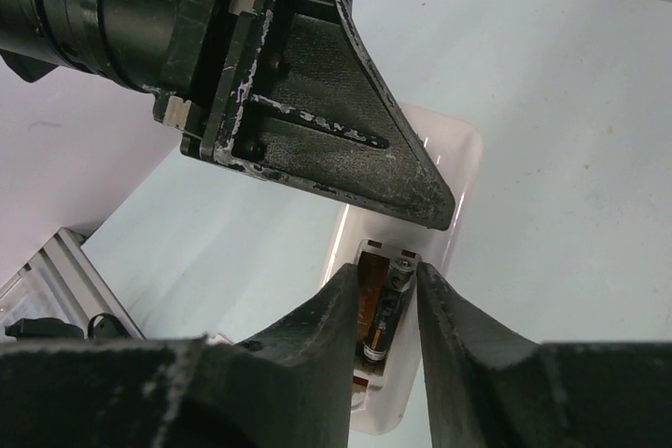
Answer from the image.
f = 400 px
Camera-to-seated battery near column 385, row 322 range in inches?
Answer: Measured from the camera, the seated battery near column 385, row 322 is 6.0 inches away.
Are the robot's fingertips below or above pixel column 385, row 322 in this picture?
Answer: The robot's fingertips appear above pixel column 385, row 322 in the picture.
